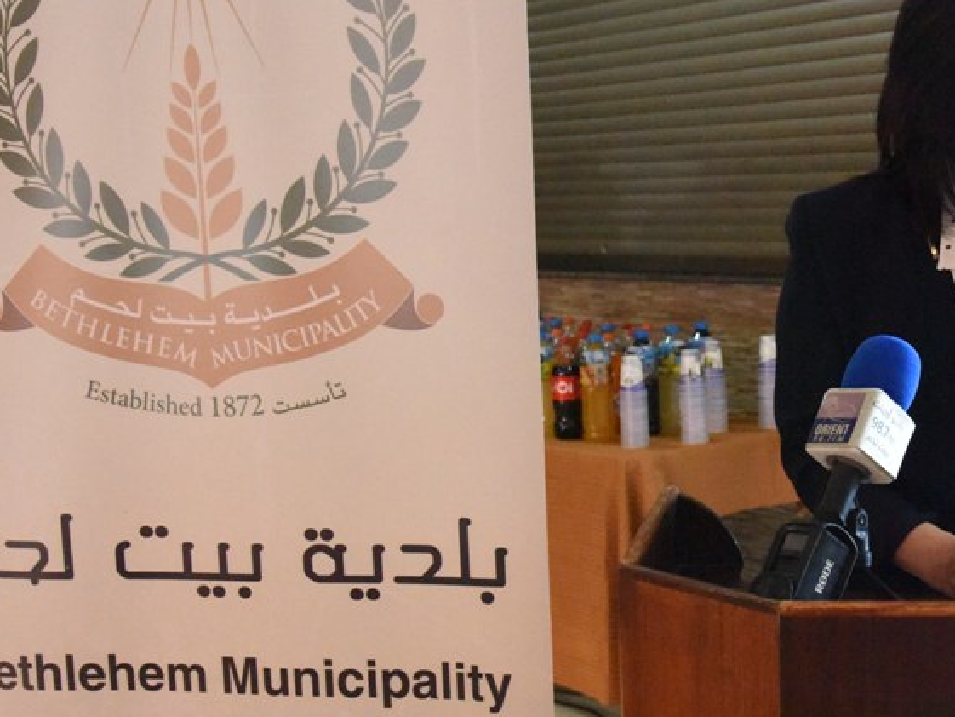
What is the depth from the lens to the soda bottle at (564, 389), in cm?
469.2
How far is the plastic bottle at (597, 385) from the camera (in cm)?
463.1
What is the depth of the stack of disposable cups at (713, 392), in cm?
458.0
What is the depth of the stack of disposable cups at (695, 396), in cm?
443.0
